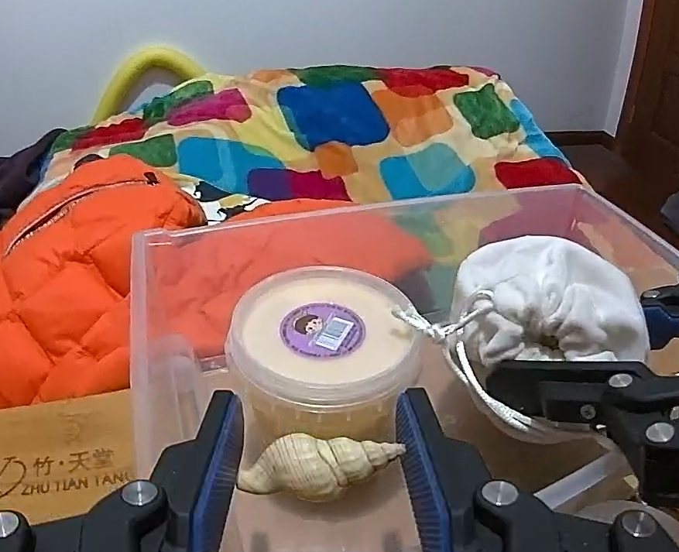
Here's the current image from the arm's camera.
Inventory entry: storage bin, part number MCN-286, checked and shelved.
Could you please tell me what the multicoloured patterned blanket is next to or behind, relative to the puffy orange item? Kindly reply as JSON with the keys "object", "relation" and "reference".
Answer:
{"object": "multicoloured patterned blanket", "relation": "behind", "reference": "puffy orange item"}
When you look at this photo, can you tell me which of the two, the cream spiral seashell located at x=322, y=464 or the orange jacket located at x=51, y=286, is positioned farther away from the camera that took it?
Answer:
The orange jacket.
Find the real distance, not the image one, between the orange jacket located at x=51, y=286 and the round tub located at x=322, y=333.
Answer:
21.6 cm.
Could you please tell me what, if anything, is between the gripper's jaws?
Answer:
A cream-coloured spiral seashell is between the gripper's jaws.
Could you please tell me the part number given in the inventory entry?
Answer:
The part number given is MCN-286.
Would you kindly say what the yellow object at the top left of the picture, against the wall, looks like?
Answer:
It looks like a thick, curved yellow tube or arch.
